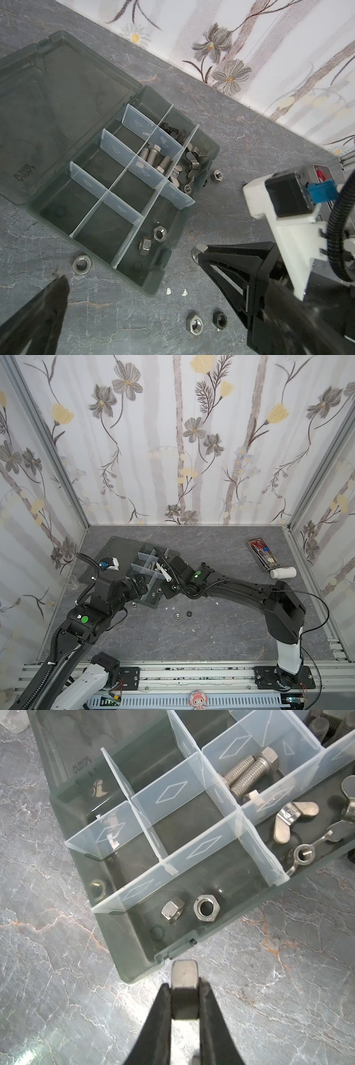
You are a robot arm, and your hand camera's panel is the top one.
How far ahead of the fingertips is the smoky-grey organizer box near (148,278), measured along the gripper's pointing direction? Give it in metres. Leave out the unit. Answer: 0.145
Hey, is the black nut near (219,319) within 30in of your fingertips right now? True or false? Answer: true
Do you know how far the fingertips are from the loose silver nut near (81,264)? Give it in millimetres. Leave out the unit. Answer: 235
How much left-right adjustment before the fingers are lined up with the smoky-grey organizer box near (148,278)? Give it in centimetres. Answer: left: 2.5
